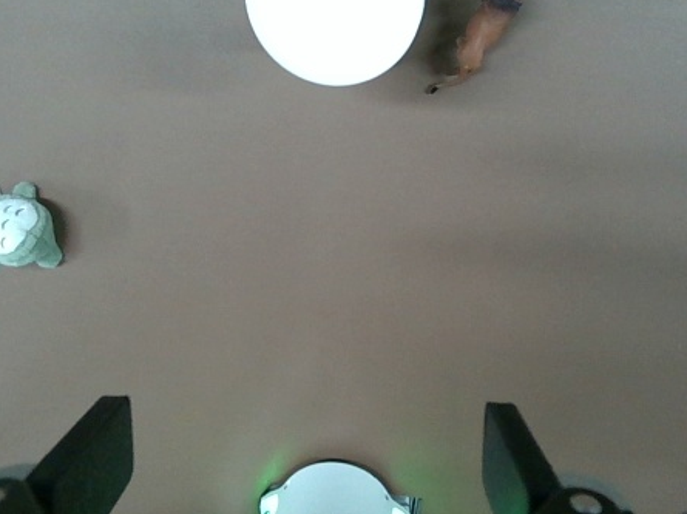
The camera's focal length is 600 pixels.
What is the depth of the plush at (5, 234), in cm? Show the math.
Actual size ~ 8.5 cm
Edge pixels: (0, 190), (9, 265)
Size in the image = sqrt((9 - 0)**2 + (265 - 190)**2) = 76 px
Distance = focal length * actual size / size in the image = 600 * 8.5 / 76 = 67.1 cm
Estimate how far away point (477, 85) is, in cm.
60.7
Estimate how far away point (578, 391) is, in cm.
69.1
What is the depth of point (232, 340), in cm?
70.5
